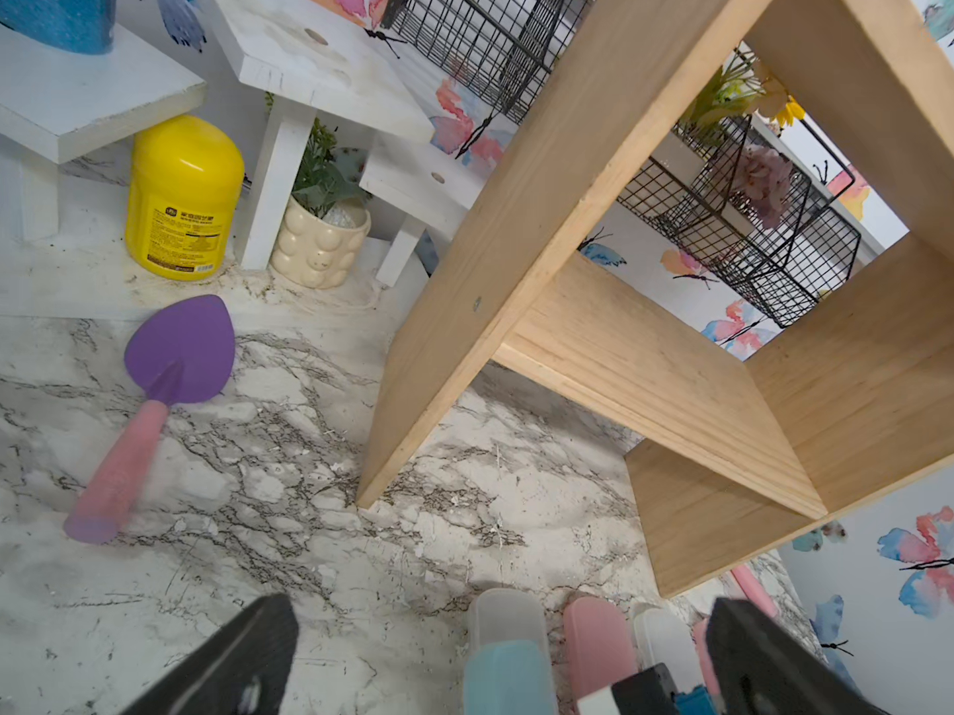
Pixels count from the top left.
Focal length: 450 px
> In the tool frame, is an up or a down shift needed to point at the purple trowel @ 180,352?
down
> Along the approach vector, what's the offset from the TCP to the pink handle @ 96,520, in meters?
0.13
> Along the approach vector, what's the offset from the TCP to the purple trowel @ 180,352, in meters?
0.27
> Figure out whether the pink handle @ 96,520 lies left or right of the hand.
left
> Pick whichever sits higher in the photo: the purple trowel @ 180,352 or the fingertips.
the purple trowel @ 180,352
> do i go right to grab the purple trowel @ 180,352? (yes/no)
no
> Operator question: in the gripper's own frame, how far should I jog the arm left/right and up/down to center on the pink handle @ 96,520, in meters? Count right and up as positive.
-0.24, -0.10
